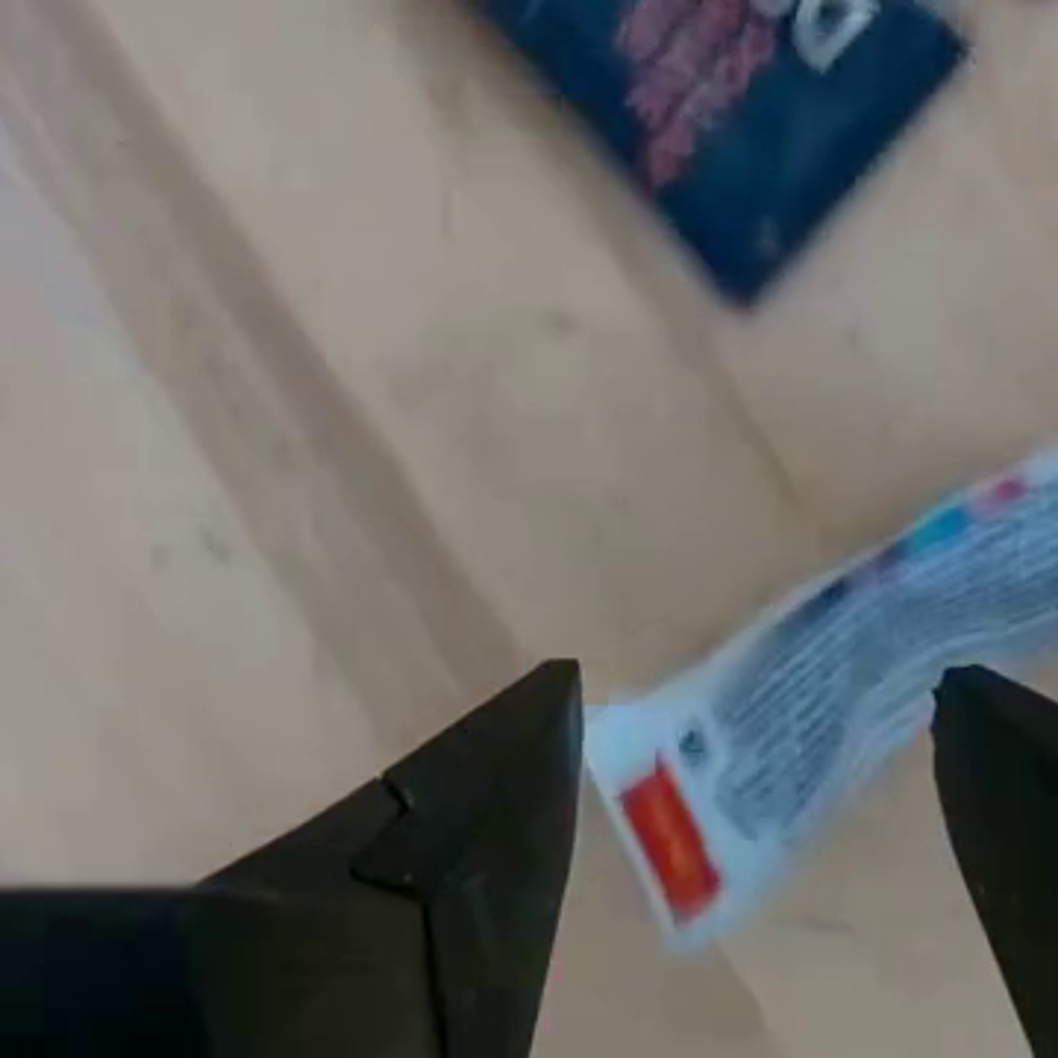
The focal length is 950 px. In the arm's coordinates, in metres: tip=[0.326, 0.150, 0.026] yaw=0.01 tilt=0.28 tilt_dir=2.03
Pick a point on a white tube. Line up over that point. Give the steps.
White tube: pixel (730, 753)
Where the gripper would land: (756, 670)
Offset right in the picture ≈ -0.003 m
Offset up in the picture ≈ -0.010 m
Picture right, in the arm's axes = (cos(yaw), sin(yaw)) = (cos(0.01), sin(0.01)) = (1.000, 0.010)
Picture up, in the arm's axes = (-sin(yaw), cos(yaw)) = (-0.010, 1.000)
Move = offset right × picture right + offset up × picture up = -0.003 × (1.000, 0.010) + (-0.010) × (-0.010, 1.000) = (-0.003, -0.010) m
Target = tip + move = (0.326, 0.150) + (-0.003, -0.010) = (0.323, 0.140) m
Distance to move = √((-0.003)² + (-0.010)²) = 0.010 m
Lined up before moving (within 0.02 m)? 0.010 < 0.02, so yes
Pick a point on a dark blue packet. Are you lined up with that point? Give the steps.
Dark blue packet: pixel (750, 98)
Where the gripper would land: (756, 670)
Offset right in the picture ≈ -0.002 m
Offset up in the picture ≈ 0.074 m
Picture right, in the arm's axes = (cos(yaw), sin(yaw)) = (cos(0.01), sin(0.01)) = (1.000, 0.010)
Picture up, in the arm's axes = (-sin(yaw), cos(yaw)) = (-0.010, 1.000)
Move = offset right × picture right + offset up × picture up = -0.002 × (1.000, 0.010) + 0.074 × (-0.010, 1.000) = (-0.003, 0.074) m
Target = tip + move = (0.326, 0.150) + (-0.003, 0.074) = (0.323, 0.224) m
Distance to move = √((-0.003)² + 0.074²) = 0.074 m
Lined up (within 0.02 m)? 0.074 ≥ 0.02, so no
